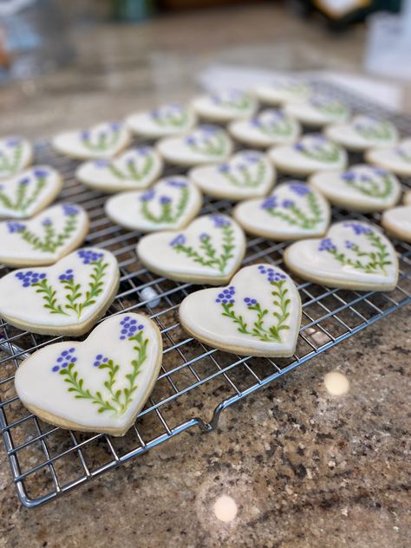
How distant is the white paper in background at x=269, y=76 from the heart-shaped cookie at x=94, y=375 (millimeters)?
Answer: Around 486 mm.
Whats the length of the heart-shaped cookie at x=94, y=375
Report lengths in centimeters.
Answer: I make the heart-shaped cookie at x=94, y=375 about 8.1 cm.
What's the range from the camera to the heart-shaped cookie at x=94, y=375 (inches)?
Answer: Its depth is about 14.7 in.
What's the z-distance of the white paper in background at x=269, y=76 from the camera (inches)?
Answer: Maybe 29.6 in.
